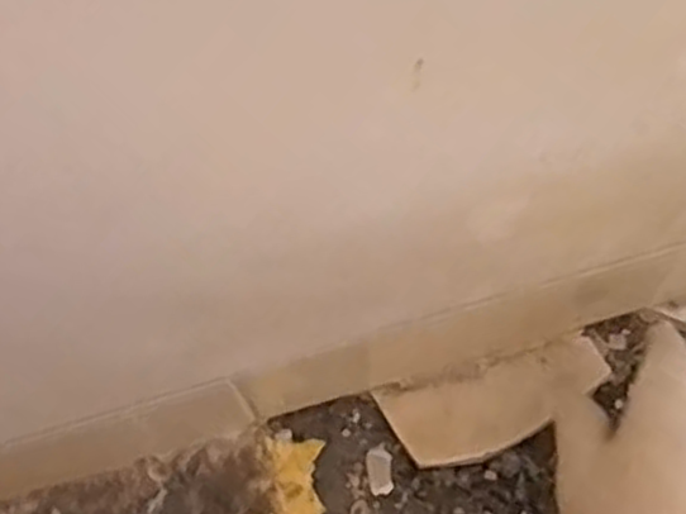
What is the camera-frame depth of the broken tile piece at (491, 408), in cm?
57.0
